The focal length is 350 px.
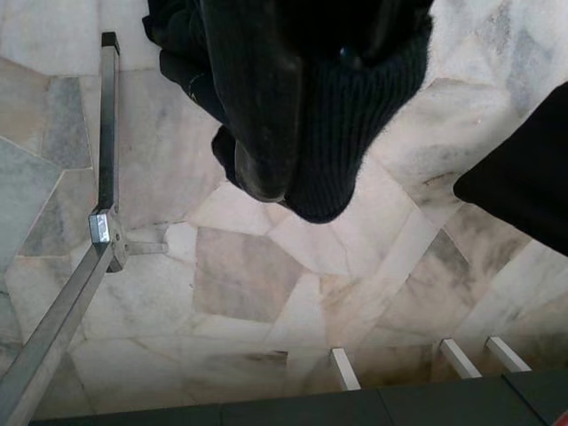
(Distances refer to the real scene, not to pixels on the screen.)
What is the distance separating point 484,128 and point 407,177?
20.2 cm

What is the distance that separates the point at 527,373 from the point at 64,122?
1236mm

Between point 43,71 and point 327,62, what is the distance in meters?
0.676

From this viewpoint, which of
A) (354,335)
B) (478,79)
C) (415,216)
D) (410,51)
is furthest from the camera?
(354,335)

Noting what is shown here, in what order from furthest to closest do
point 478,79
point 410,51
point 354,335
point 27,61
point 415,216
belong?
point 354,335 → point 415,216 → point 478,79 → point 27,61 → point 410,51

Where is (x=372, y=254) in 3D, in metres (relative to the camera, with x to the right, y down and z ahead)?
(0.228, 0.098, 0.915)

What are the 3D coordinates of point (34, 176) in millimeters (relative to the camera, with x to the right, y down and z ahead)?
(-460, -73, 654)

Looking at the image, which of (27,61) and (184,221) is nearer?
(27,61)

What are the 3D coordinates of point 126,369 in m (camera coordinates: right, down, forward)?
(-0.404, 0.395, 0.909)

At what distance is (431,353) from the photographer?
115.1cm

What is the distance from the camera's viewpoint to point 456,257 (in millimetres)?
983

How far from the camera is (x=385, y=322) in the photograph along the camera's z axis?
40.97 inches

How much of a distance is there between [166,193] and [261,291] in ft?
1.119

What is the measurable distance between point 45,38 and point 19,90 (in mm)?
97

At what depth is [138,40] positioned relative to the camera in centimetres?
59.4

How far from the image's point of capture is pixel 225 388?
102.3 centimetres

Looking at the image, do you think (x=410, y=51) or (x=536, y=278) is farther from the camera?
(x=536, y=278)

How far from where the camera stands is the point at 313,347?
1024 millimetres

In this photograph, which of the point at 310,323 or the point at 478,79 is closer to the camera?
the point at 478,79

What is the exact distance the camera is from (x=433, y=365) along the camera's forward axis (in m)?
1.181

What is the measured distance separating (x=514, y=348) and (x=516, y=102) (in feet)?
2.900

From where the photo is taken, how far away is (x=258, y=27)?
0.076 meters

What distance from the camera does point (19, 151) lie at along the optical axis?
630 mm
